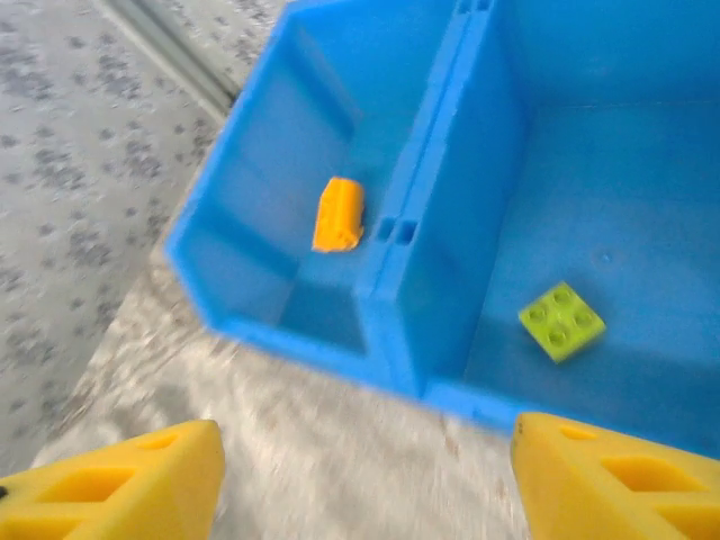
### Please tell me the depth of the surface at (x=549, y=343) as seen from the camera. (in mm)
Roughly 230 mm from the viewpoint.

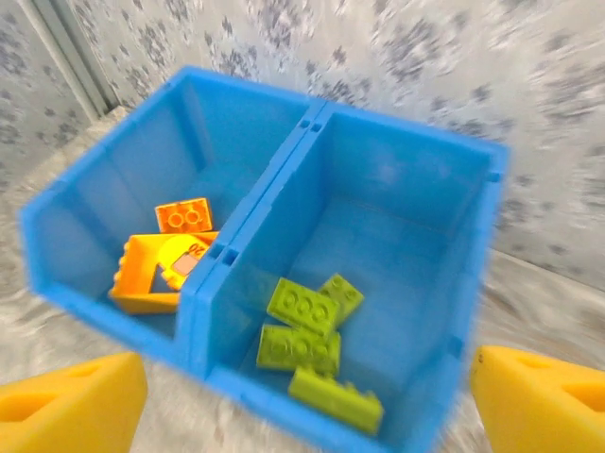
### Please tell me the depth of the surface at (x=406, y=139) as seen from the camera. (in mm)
Roughly 302 mm from the viewpoint.

